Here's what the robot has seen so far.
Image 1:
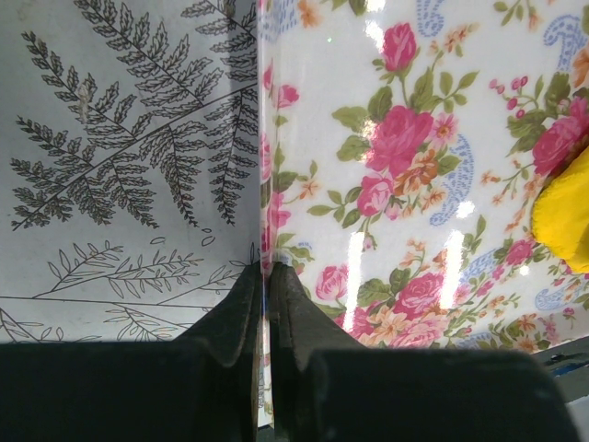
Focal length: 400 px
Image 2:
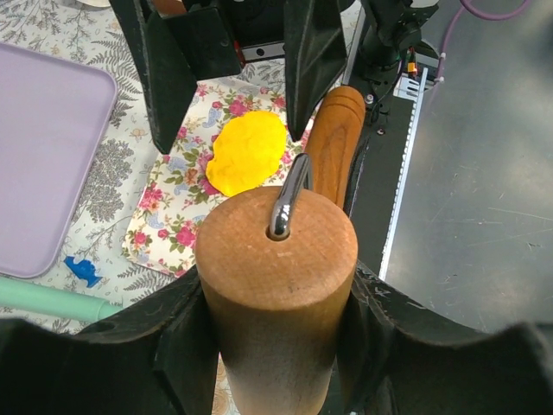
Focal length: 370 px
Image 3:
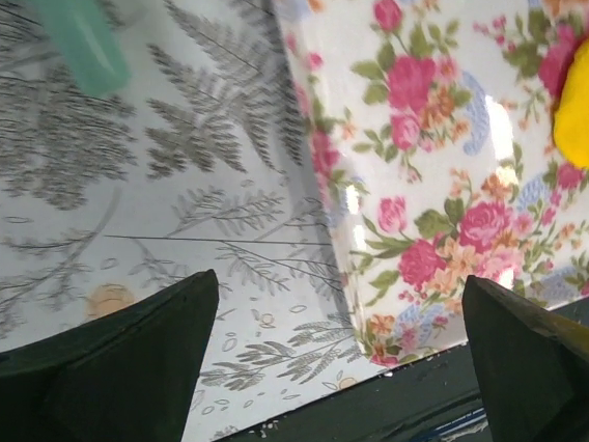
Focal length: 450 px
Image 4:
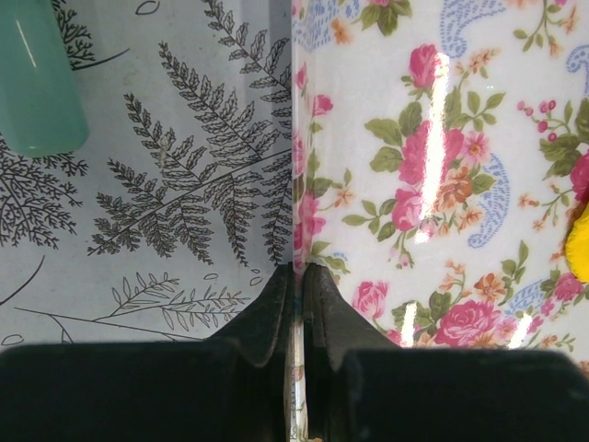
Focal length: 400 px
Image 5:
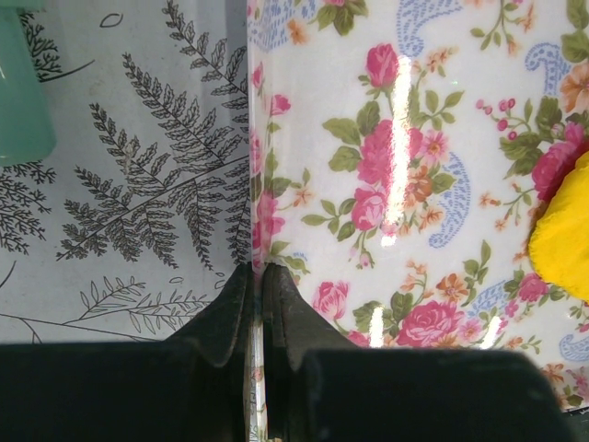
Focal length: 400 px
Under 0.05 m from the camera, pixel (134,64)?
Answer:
No
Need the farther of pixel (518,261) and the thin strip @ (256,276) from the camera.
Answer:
Pixel (518,261)
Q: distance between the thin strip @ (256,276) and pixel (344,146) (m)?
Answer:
0.055 m
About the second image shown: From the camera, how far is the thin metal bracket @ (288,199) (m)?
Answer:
0.096 m
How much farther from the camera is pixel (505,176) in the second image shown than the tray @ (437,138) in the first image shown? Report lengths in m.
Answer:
0.419 m
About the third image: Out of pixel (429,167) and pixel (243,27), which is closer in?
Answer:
Pixel (243,27)
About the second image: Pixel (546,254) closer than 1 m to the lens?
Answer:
Yes
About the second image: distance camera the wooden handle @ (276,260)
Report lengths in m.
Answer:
0.086 m
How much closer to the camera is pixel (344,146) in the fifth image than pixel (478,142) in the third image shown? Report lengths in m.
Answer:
0.072 m
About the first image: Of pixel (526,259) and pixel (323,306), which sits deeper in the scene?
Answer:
Pixel (526,259)
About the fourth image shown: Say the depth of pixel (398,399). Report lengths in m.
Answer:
0.030 m
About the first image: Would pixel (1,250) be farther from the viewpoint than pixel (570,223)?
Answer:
No
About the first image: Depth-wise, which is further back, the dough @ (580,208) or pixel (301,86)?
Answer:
The dough @ (580,208)
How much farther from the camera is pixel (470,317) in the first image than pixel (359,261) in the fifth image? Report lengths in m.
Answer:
0.055 m
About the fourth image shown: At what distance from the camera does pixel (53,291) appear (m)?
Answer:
0.137 m
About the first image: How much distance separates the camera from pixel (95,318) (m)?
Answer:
0.138 m
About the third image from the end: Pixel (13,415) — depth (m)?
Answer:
0.064 m
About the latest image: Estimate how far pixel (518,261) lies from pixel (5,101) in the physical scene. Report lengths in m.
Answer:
0.201 m
